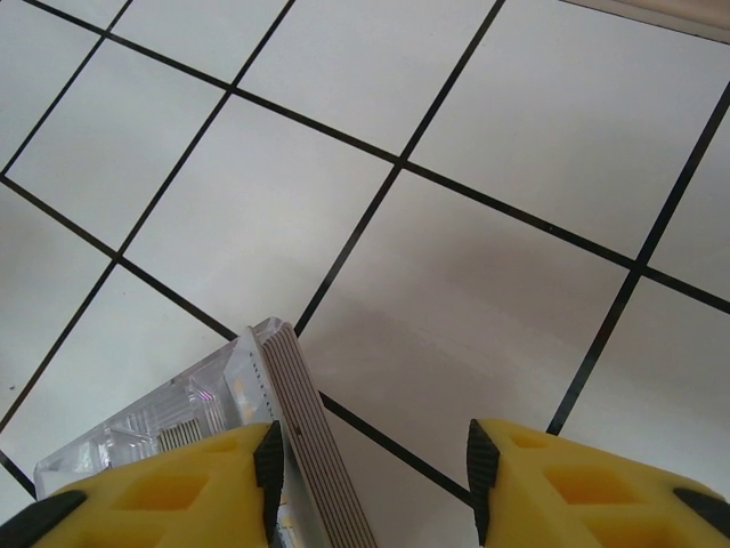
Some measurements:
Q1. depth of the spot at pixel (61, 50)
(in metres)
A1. 0.26 m

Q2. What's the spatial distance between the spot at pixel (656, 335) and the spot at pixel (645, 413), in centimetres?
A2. 3 cm

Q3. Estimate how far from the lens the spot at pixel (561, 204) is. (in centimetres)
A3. 17 cm

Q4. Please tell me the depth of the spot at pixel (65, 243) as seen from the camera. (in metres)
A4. 0.22 m

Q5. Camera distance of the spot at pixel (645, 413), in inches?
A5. 6 in

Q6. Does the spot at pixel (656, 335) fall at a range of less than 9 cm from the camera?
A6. Nope

